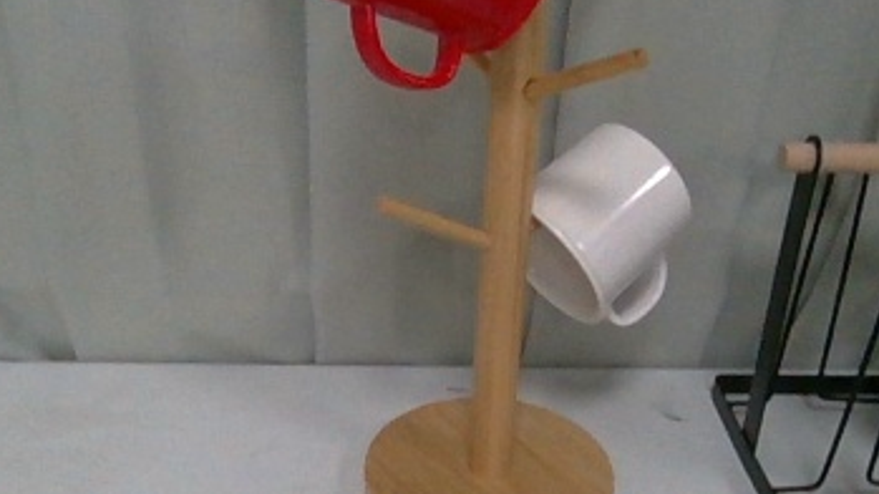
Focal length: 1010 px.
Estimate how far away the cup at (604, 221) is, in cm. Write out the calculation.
Real span: about 9.1 cm
Endpoints: (571, 315), (636, 132)
Span in the image = sqrt((636 - 571)^2 + (315 - 132)^2) = 194 px
Depth = focal length * real span / span in the image = 1010 * 9.1 / 194 = 47.4 cm
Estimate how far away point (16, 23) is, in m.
0.47
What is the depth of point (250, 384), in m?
0.60
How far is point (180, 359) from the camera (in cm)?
61.2
